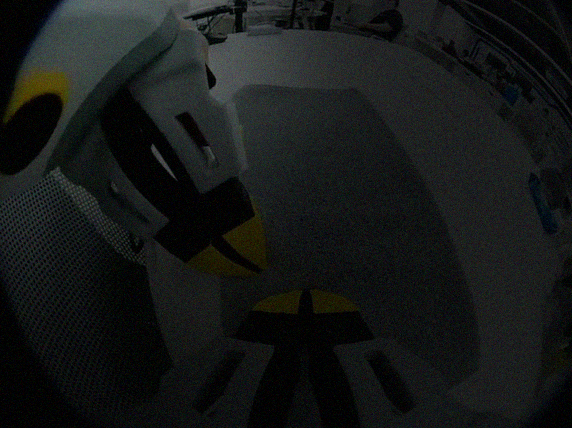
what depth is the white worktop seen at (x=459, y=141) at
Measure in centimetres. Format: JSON {"value_cm": 22.5}
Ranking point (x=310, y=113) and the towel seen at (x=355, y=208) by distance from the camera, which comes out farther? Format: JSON {"value": "point (x=310, y=113)"}
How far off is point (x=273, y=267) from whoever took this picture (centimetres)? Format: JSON {"value_cm": 13.3}
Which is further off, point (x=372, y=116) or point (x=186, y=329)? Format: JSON {"value": "point (x=372, y=116)"}
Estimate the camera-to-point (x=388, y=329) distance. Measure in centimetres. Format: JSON {"value_cm": 10.5}
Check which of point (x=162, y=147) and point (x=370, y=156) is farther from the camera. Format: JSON {"value": "point (x=370, y=156)"}
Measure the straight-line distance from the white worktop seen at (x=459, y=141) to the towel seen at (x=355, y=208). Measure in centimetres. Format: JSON {"value_cm": 27.3}
